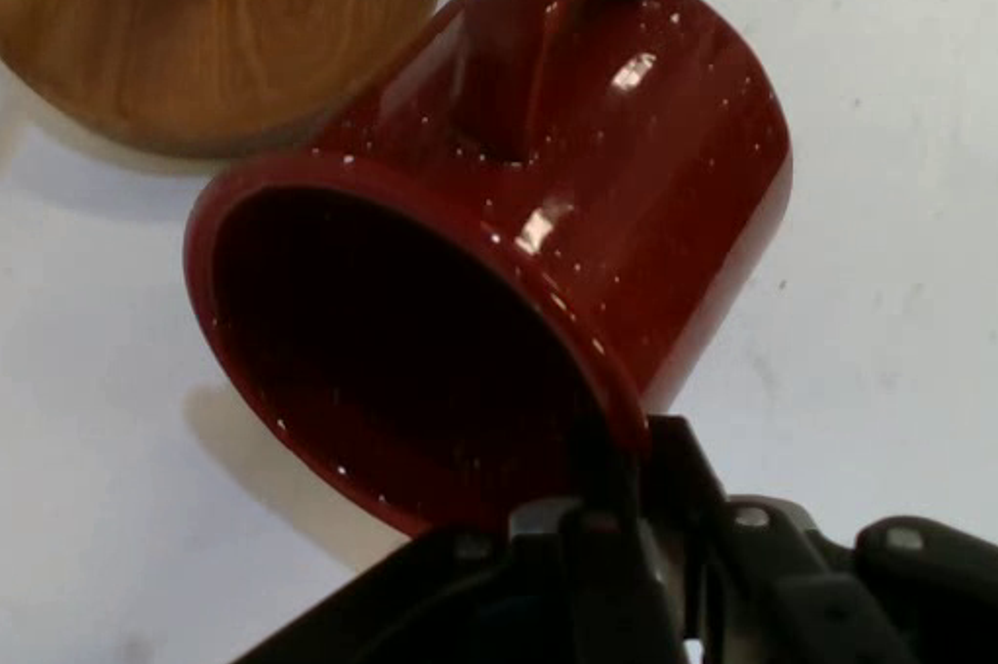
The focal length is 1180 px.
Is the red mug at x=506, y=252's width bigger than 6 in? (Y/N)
N
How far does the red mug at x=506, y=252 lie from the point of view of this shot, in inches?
6.3 in or so.
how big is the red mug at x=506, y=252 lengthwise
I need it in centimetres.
Somewhere around 11.0 cm.
